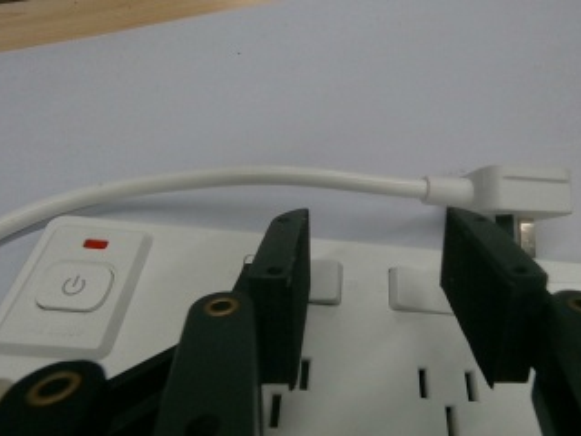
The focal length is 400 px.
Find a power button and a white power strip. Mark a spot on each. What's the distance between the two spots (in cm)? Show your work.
Power button: at (75, 284), depth ~ 10.7 cm
White power strip: at (396, 384), depth ~ 10.2 cm
Offset across the image ~ 9.0 cm
Depth offset = 10.7 - 10.2 = 0.5 cm
Distance = sqrt(offset across the image**2 + depth offset**2) = sqrt(9.0**2 + 0.5**2) = 9.0 cm
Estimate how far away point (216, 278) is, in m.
0.11
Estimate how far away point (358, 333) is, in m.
0.11
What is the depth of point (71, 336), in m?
0.10
